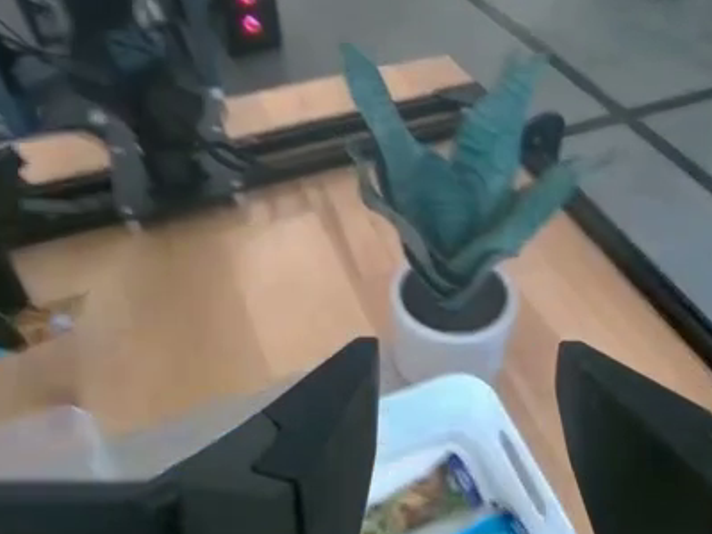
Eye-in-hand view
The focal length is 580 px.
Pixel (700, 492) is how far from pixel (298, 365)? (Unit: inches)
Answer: 17.1
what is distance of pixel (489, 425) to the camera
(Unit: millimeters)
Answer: 369
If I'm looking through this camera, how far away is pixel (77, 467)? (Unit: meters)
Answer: 0.432
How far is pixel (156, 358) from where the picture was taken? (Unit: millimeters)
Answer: 496
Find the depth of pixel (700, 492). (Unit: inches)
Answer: 2.3
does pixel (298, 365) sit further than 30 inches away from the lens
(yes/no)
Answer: no
